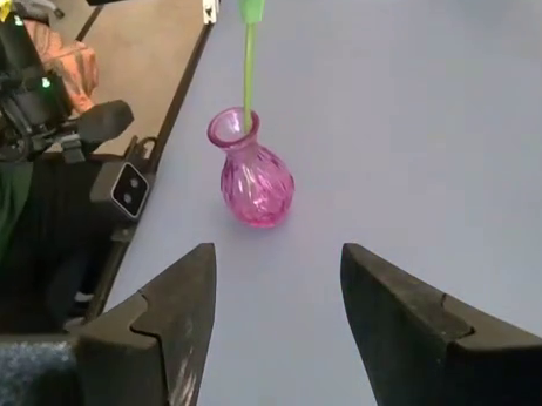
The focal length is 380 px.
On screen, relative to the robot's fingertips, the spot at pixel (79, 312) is lower.
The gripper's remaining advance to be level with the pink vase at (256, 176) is 17.9 centimetres.
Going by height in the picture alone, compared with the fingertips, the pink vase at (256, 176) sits higher.
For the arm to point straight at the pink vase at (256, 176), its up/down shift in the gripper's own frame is 3.1 centimetres down.
